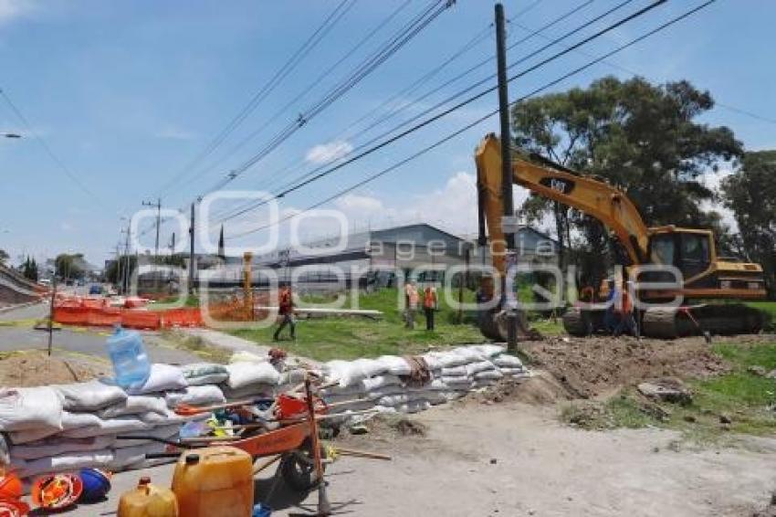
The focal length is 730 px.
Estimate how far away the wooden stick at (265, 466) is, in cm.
639.1
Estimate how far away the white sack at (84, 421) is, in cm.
676.2
